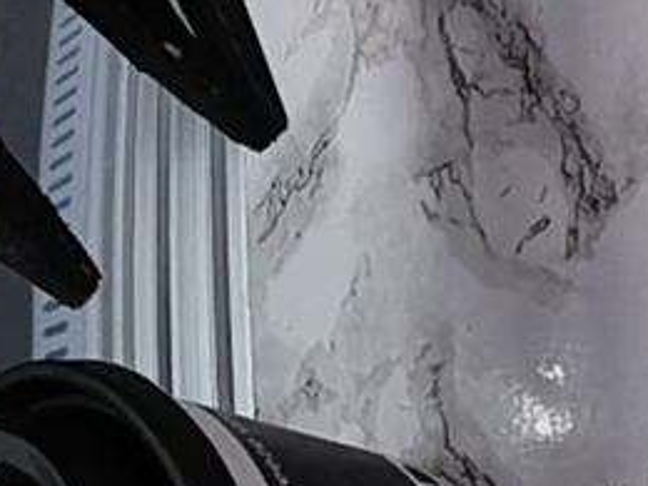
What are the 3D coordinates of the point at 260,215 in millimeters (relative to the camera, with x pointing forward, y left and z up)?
(282, 21, 9)

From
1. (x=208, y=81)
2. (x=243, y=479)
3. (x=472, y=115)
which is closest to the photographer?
(x=243, y=479)

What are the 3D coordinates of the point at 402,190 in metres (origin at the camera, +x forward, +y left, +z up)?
(0.249, -0.023, 0.015)

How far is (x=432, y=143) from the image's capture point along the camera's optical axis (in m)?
0.248

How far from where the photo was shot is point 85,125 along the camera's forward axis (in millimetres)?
363

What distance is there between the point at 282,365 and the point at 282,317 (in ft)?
0.049

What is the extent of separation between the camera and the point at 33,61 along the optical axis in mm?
410

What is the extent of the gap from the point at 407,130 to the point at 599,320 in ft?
0.277

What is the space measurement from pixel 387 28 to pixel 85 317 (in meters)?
0.161

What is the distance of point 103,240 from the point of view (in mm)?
335

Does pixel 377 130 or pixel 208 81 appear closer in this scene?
pixel 208 81

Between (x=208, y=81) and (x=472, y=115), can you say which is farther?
(x=472, y=115)

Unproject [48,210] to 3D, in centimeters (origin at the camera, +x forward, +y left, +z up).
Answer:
(13.5, 4.5, 0.6)

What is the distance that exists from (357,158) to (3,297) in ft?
0.645

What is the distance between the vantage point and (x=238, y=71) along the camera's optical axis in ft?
0.528

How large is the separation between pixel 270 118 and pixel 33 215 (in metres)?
0.052

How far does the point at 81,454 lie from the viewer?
4.65 inches

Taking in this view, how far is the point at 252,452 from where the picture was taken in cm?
13.6

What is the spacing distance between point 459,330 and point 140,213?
0.149 m

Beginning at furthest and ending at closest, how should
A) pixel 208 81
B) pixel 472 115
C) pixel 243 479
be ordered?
pixel 472 115 > pixel 208 81 > pixel 243 479

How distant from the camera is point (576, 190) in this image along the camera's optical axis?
8.49 inches

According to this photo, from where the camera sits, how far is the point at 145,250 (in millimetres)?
317
